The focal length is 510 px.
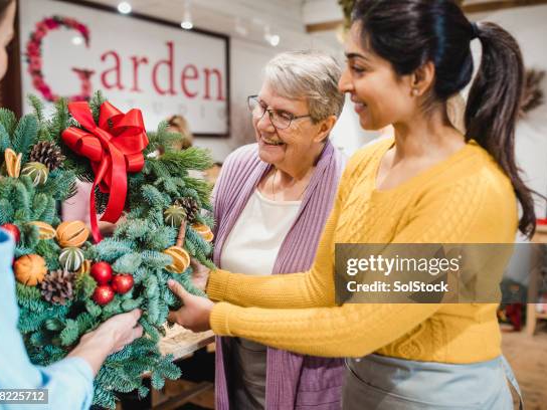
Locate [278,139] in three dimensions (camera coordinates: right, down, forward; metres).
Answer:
(0.01, -0.18, 1.42)

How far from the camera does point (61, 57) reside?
151 inches

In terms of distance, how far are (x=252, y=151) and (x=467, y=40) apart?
0.83m

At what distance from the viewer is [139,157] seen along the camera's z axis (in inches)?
42.9

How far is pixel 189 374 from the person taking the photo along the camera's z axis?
8.82 ft

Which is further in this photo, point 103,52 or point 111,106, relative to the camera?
point 103,52

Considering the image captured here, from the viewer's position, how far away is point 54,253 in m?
0.90

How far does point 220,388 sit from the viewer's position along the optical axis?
4.83 ft

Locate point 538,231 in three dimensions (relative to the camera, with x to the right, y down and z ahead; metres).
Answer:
(2.11, 0.21, 4.05)

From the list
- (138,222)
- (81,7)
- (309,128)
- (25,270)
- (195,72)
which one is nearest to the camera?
(25,270)

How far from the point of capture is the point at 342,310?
97cm

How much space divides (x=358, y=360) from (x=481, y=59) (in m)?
0.66

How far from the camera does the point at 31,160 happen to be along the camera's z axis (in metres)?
0.96

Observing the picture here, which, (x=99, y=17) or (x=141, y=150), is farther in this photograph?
(x=99, y=17)

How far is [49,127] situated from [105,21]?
347 centimetres

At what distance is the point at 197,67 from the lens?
16.4 feet

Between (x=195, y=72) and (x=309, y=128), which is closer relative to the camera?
(x=309, y=128)

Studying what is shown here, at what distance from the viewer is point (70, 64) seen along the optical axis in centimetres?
391

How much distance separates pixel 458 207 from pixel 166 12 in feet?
13.6

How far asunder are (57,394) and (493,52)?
92cm

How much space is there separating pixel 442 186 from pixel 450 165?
0.05 metres

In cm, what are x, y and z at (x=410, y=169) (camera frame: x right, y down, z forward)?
(27, -7, 99)

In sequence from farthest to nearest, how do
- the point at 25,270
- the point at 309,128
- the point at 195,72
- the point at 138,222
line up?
the point at 195,72, the point at 309,128, the point at 138,222, the point at 25,270
